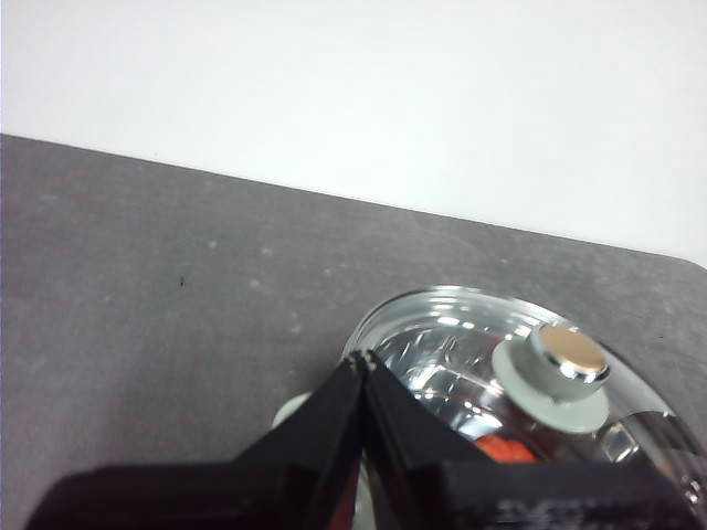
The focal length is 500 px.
### How far is pixel column 61, row 264 from the knob at pixel column 566, row 359?
approximately 46.7 centimeters

### From where the camera is, is pixel column 388, row 73 the more distant one compared to the knob at pixel column 566, row 359?
yes

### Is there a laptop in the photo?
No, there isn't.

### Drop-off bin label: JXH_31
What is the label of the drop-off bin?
JXH_31

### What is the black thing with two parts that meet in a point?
It is the gripper holding or moving with the camera.

### how much deeper in the frame is pixel column 147, row 86 than pixel column 81, row 272
approximately 17.9 centimeters

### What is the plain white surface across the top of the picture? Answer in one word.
Wall

